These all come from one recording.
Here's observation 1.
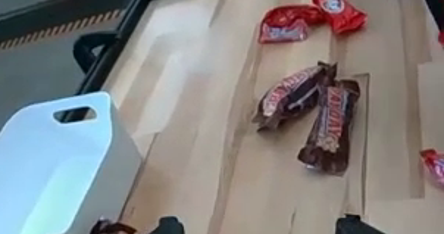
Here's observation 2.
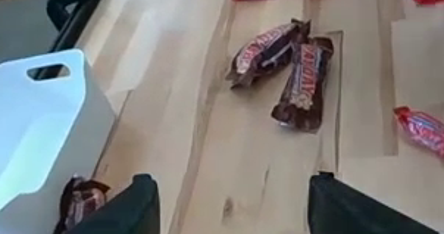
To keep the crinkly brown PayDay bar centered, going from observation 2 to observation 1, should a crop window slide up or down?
down
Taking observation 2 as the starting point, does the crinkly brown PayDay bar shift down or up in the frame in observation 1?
down
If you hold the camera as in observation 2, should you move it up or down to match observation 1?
up
